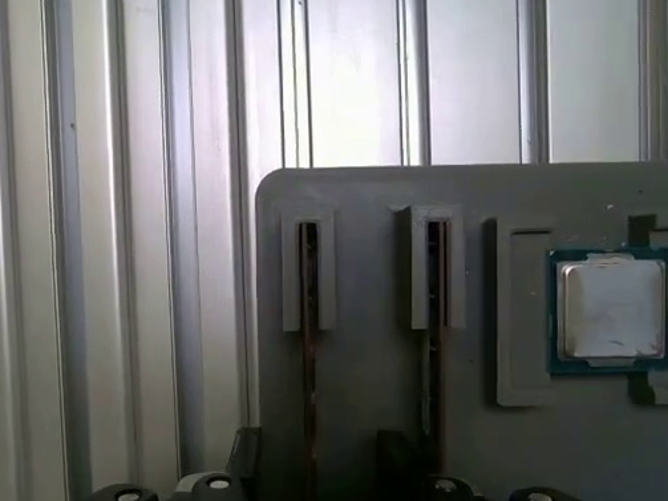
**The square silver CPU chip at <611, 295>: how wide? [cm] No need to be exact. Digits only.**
3

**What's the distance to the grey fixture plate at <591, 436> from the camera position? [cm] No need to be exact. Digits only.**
17

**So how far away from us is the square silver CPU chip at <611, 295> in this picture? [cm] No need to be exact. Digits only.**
15

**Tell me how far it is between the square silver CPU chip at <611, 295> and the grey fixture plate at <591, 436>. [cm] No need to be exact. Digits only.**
5

